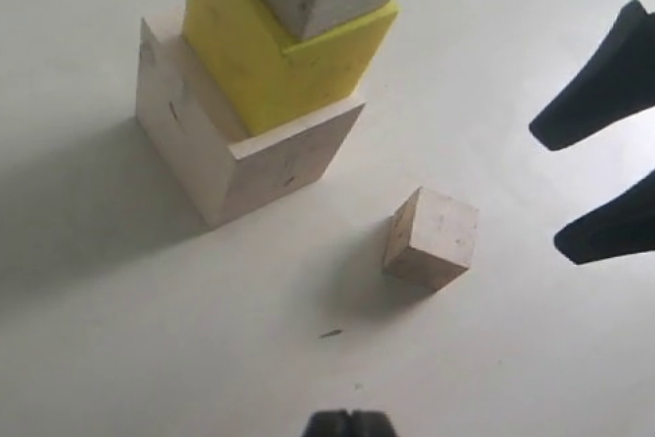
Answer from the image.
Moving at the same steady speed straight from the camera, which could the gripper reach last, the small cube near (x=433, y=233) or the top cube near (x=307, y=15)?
The small cube.
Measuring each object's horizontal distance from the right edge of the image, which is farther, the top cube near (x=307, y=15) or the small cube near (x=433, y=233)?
The top cube.
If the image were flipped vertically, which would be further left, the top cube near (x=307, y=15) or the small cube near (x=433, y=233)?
The top cube.
